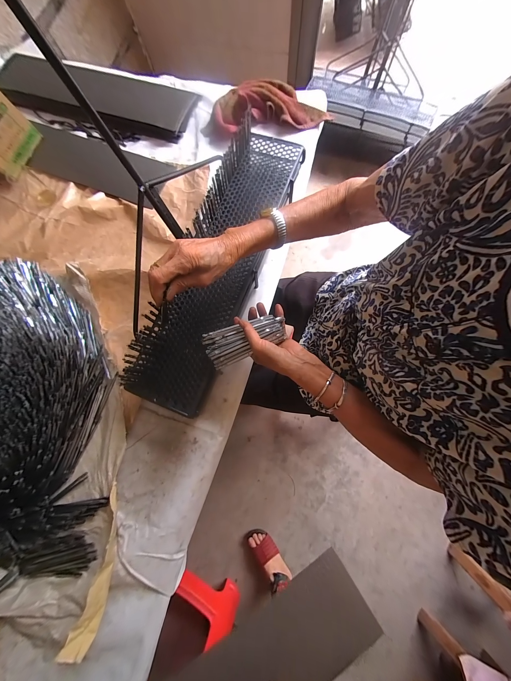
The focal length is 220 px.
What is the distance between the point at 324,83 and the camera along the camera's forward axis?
46.95 inches

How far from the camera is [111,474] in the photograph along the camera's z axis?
434 mm

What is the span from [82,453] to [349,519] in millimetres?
1060

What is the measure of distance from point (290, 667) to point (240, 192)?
2.891 feet

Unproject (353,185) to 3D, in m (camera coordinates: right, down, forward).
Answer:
(0.157, -0.250, 0.350)

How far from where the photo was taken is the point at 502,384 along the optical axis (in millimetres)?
154

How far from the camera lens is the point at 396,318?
9.95 inches

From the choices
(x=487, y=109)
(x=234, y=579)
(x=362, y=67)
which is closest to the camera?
(x=487, y=109)

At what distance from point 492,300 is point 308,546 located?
1.171 m

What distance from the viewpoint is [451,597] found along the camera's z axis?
911mm

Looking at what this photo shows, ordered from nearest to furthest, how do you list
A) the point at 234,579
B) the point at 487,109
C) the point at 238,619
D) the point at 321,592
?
the point at 487,109, the point at 321,592, the point at 238,619, the point at 234,579

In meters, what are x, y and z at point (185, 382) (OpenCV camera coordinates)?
(-0.128, 0.076, 0.396)

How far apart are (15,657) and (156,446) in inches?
16.88

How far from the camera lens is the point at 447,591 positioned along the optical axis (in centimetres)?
91.9

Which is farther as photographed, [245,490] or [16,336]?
[245,490]

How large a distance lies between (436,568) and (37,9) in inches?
109.59

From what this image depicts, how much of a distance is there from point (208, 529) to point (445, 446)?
1050 mm

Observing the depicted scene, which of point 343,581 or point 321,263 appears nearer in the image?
point 343,581

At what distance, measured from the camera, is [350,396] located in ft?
1.091

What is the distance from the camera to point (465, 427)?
196mm

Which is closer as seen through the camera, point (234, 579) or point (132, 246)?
point (132, 246)

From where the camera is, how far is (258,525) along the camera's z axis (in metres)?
0.944

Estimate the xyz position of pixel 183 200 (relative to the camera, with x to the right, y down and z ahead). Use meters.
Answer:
(-0.190, -0.370, 0.576)
